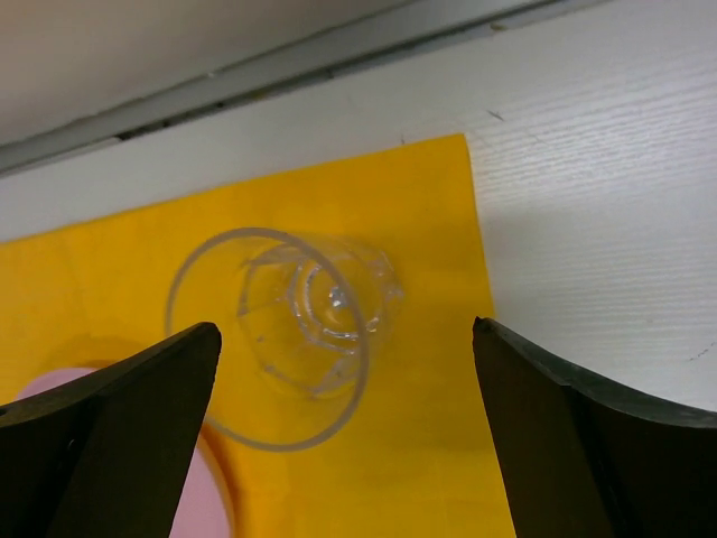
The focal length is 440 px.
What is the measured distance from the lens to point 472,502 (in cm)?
23.2

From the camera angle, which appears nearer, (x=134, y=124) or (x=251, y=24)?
(x=251, y=24)

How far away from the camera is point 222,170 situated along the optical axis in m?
0.254

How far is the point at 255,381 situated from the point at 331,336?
0.193ft

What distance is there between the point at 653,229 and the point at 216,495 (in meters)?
0.285

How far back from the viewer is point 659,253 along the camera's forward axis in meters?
0.191

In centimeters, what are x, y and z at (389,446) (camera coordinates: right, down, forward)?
(1.6, 9.6, 24.3)

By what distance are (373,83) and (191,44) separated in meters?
0.097

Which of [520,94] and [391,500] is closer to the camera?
[520,94]

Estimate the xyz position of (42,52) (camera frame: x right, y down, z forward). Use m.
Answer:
(-0.154, -0.106, 0.212)

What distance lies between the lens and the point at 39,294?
0.315 metres

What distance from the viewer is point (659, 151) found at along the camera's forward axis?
0.610 feet

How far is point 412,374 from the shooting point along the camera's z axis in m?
0.233

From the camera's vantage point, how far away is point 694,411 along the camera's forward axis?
73 millimetres

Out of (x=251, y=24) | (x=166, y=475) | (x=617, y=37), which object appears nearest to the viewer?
(x=166, y=475)

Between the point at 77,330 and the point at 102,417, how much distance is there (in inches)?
10.66

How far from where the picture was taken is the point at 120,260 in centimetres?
28.7

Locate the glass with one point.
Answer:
[286,324]
